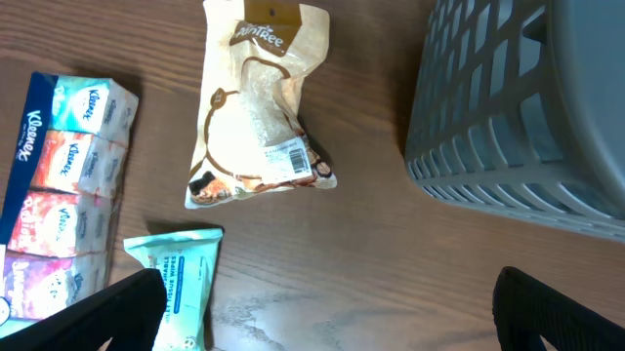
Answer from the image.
Which direction, right or left, would a camera pan that heads toward the teal wipes packet at 179,253? Left
Is the gripper's horizontal pixel coordinate larger or smaller than the teal wipes packet at 179,253's, when x is measured from the left edge of the camera image? Larger
